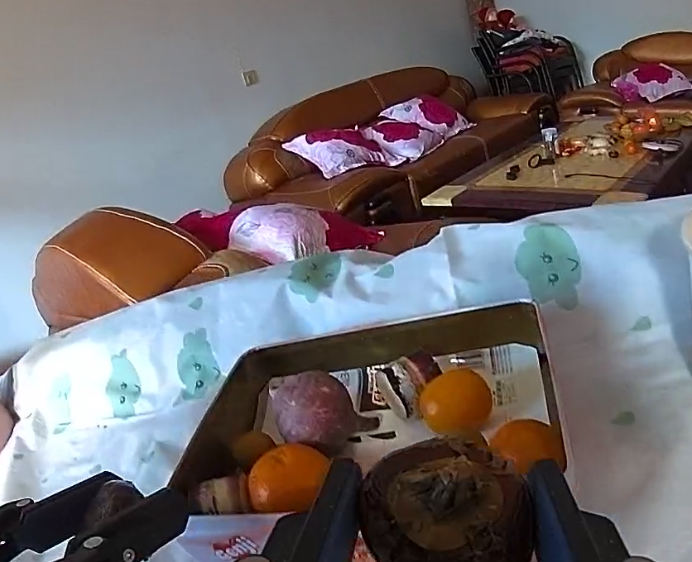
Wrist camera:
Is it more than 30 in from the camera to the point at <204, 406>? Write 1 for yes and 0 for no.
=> 0
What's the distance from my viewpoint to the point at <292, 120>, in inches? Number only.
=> 111.1
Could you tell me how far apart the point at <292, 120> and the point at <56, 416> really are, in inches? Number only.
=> 101.9
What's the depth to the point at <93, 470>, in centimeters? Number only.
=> 36.1
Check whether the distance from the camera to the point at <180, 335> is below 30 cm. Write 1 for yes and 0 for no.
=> 0
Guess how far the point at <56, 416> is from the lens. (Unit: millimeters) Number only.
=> 458
